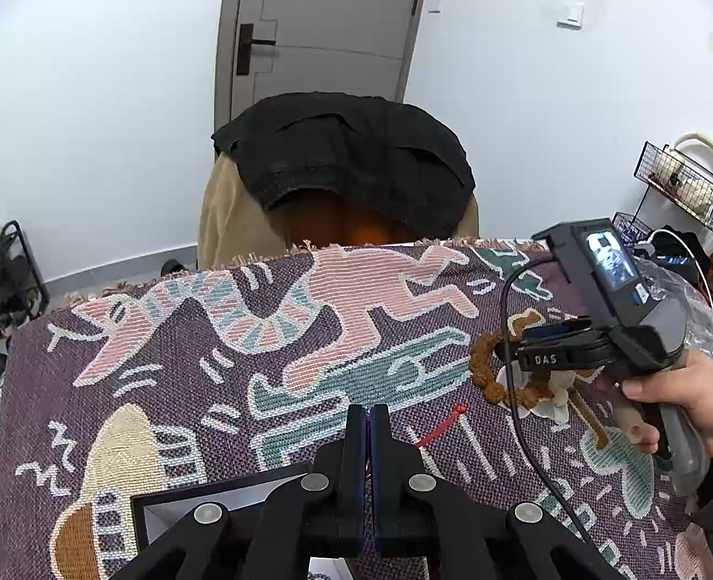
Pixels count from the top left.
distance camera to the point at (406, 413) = 10.2 inches
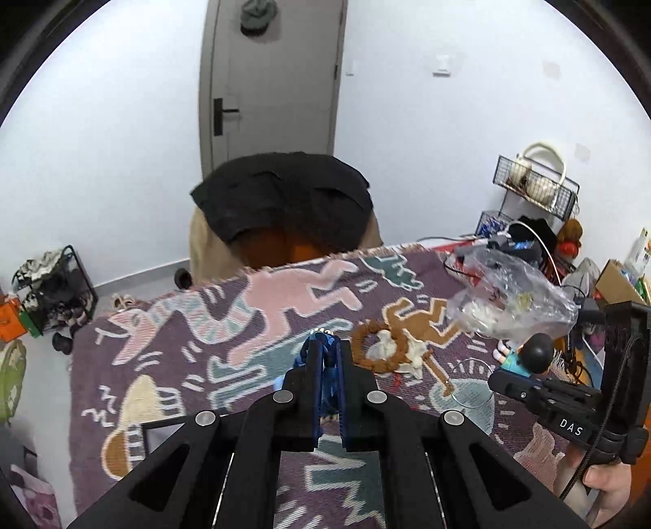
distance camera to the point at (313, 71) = 45.5 inches
